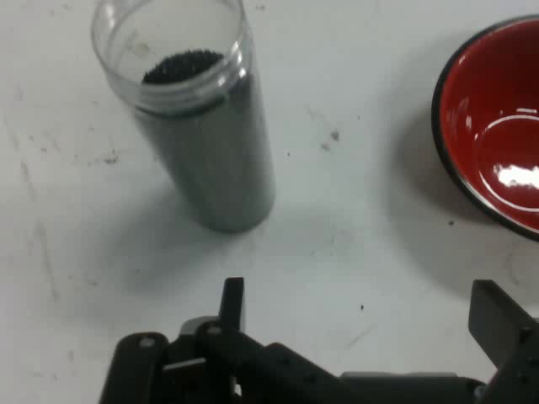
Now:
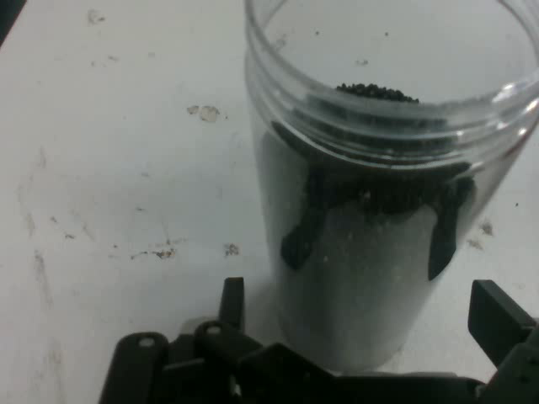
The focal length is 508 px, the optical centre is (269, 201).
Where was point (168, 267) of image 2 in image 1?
[114, 169]
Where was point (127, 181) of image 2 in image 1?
[82, 108]
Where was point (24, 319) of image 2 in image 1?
[17, 207]
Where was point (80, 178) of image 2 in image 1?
[47, 106]
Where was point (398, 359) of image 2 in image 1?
[266, 224]
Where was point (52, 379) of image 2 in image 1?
[40, 244]
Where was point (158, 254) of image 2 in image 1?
[107, 161]
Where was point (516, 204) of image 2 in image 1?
[359, 117]
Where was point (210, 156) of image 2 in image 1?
hidden
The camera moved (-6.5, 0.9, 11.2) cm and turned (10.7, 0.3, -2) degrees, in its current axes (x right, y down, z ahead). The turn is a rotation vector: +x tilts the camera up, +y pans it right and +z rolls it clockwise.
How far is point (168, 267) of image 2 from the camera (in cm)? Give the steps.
Same point in image 1: (114, 169)
Lens distortion: small
Without the rotation = (114, 169) rotated by (-10.7, -0.3, 2) degrees = (110, 259)
Shift in x = 110 - 168 = -58 px
Pixels from centre = 110 - 269 = -159 px
Depth = (focal length * move right - pixels from centre * move ahead) / shift = (508 * (-6.5) - (-159) * 11.2) / (-58) = (-3302 - (-1780.8)) / (-58) = -1521.2 / (-58) = 26.2 cm
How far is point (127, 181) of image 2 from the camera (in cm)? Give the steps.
Same point in image 1: (82, 108)
Lens distortion: small
Without the rotation = (82, 108) rotated by (-10.7, -0.3, 2) degrees = (84, 197)
Shift in x = 84 - 127 = -43 px
Pixels from centre = 84 - 269 = -185 px
Depth = (focal length * move right - pixels from centre * move ahead) / shift = (508 * (-6.5) - (-185) * 11.2) / (-43) = (-3302 - (-2072)) / (-43) = -1230 / (-43) = 28.6 cm
